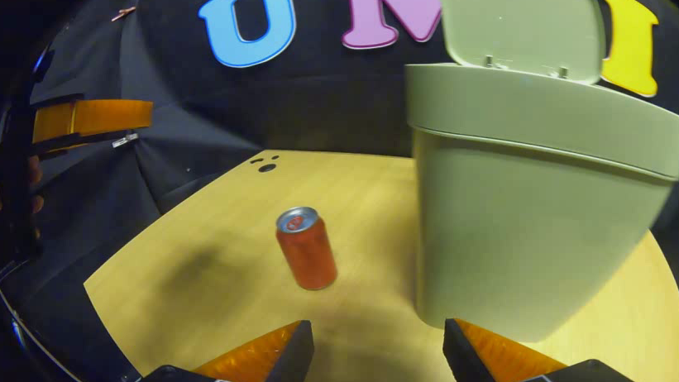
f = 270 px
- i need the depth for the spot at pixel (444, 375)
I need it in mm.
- 191 mm.
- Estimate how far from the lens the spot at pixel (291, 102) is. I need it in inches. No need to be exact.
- 26 in.
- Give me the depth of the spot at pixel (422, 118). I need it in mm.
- 146 mm.
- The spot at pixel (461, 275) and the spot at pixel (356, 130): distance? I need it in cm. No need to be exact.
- 55 cm.
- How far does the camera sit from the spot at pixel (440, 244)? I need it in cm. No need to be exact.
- 19 cm.
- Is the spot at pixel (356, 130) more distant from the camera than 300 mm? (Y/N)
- Y.
